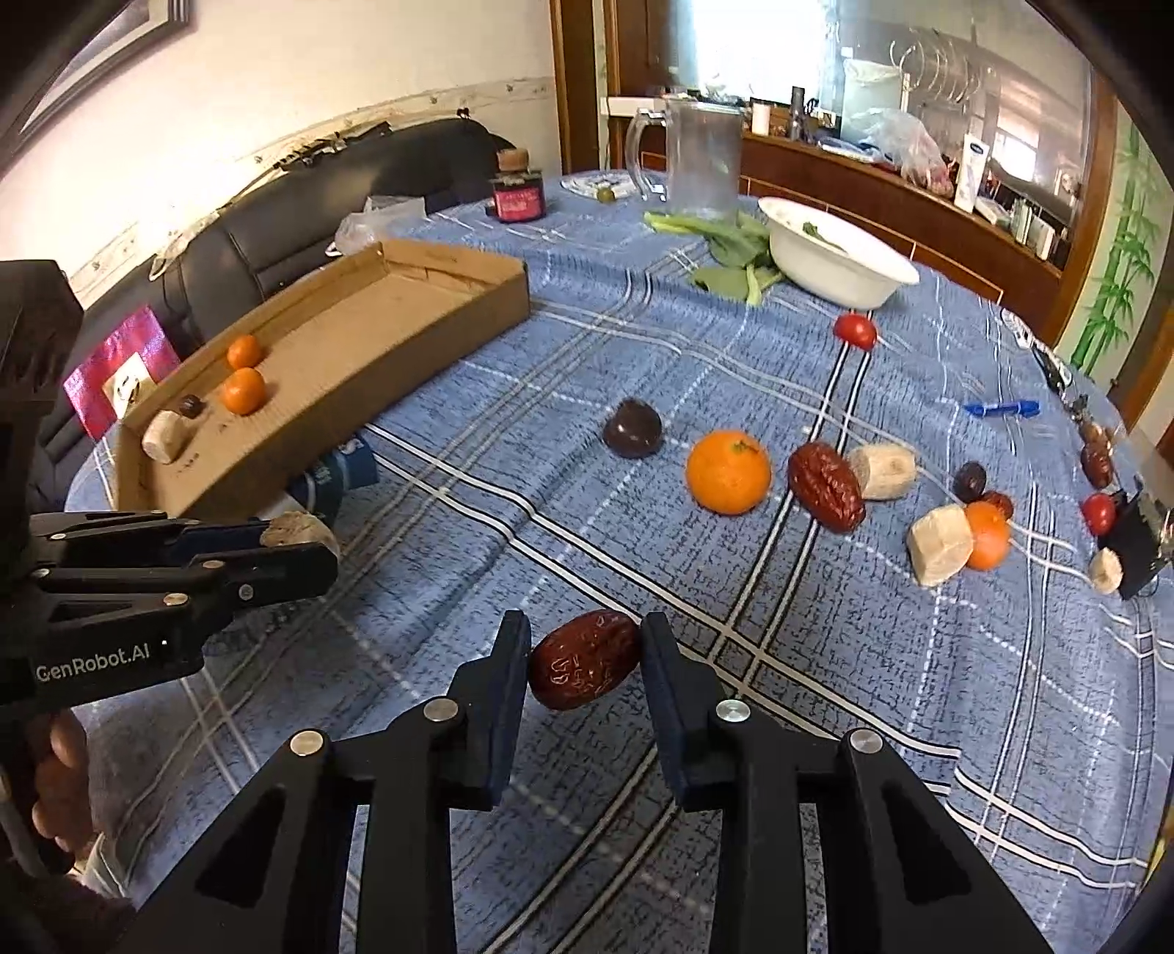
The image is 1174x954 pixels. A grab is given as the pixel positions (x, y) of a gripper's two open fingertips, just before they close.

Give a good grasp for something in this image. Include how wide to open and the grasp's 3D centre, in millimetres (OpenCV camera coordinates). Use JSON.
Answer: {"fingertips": [[599, 415], [669, 462]], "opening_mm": 44, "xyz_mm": [25, -32, 207]}

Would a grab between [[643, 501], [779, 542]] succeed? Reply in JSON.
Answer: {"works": false, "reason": "slips"}

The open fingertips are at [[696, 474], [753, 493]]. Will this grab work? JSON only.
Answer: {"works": false, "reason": "too_narrow"}

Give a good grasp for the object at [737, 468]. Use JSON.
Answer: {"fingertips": [[661, 462], [787, 506]]}

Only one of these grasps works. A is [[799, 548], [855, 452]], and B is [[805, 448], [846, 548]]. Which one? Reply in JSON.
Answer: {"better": "B", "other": "blocked"}

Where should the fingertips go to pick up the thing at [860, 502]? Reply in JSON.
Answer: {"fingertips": [[811, 434], [820, 568]]}

